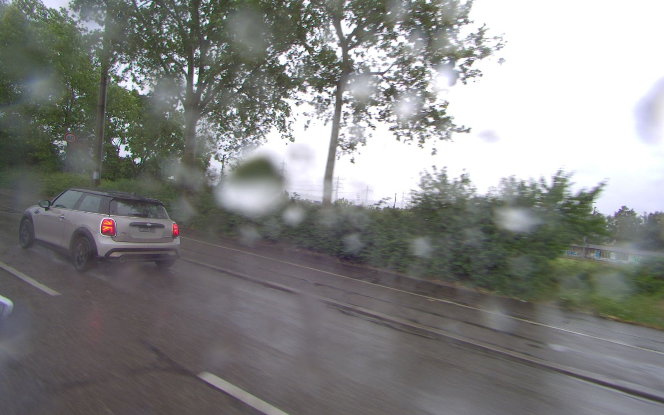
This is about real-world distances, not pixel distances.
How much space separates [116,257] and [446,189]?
811 cm

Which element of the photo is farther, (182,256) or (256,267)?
(256,267)

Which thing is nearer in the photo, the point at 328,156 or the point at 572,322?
the point at 572,322

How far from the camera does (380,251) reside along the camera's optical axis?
10.1 m

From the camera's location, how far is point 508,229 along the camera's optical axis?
8.83 m

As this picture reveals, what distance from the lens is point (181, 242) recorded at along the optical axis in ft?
21.1

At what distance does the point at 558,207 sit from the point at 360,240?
17.6 feet

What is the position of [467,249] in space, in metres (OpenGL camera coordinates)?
(3.53, -0.82, -9.00)

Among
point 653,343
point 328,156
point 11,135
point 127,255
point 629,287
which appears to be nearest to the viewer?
point 127,255

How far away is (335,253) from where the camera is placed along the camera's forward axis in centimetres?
1080

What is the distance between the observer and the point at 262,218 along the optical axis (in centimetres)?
1258

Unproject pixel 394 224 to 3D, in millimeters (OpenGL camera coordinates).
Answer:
(1887, -233, -10522)

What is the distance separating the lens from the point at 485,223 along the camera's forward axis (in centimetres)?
890

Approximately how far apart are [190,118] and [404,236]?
1265 centimetres

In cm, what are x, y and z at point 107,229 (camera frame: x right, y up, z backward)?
(-368, -20, -555)

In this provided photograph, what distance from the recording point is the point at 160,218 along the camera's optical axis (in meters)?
6.15

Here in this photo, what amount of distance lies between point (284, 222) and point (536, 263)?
782 cm

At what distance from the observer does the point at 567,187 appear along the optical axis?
8.43 m

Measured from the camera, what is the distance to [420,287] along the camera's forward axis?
28.9ft

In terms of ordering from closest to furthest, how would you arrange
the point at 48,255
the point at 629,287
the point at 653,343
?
the point at 653,343, the point at 48,255, the point at 629,287

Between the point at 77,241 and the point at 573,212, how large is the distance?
10819mm

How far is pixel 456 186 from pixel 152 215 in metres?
7.52
